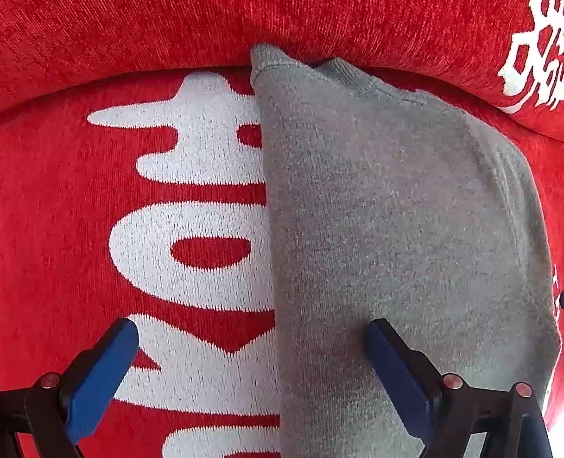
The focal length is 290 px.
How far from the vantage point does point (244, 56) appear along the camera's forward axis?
171mm

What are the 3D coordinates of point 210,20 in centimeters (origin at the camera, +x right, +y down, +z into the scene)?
(-3.8, -12.3, 13.2)

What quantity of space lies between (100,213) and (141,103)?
0.297 feet

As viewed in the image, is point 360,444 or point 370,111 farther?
point 370,111

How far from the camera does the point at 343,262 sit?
0.13m

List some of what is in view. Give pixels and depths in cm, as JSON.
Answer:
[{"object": "red sofa cover", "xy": [40, 225], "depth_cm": 15.2}]

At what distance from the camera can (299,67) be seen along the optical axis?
16.2cm

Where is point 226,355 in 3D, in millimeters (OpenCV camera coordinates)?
(-30, 70, 147)

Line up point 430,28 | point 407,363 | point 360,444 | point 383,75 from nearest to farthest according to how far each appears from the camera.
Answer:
point 407,363, point 360,444, point 430,28, point 383,75

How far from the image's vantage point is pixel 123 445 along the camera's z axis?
0.12 metres

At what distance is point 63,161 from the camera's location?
0.17 metres

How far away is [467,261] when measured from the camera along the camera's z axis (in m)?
0.15

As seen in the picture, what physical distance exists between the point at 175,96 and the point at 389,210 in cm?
16.8

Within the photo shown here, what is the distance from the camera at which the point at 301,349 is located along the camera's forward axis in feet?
0.41

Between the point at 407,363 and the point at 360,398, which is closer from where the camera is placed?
the point at 407,363

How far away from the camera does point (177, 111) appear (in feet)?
0.61

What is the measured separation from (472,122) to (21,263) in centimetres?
36.7

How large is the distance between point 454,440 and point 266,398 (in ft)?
0.39
